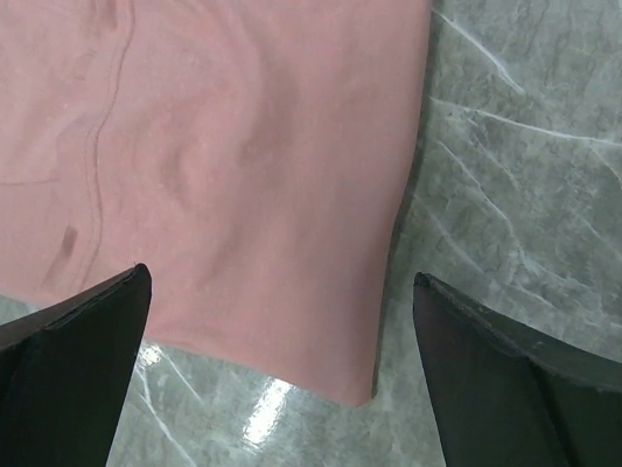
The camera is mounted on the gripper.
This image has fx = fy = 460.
(1) Guess how far pixel 181,352 is from the lens. I need it in centimeters.
Solution: About 28.0 cm
(2) Need depth of pixel 298,34 from the camera. I need it in centimeters.
Solution: About 25.7 cm
(3) Pixel 84,286 is how far from the camera? I need it in centimeters.
Solution: About 27.8 cm
(4) Say the depth of pixel 397,227. I need it in centimeters.
Solution: About 25.4 cm
